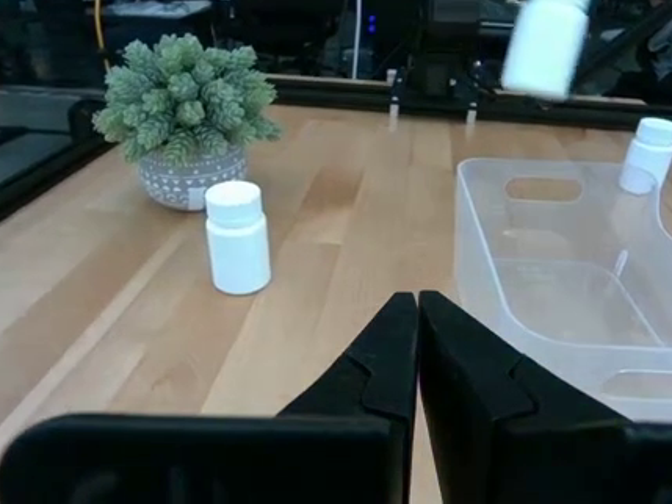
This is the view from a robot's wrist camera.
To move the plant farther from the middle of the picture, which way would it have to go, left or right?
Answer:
left
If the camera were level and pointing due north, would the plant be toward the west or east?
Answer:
west
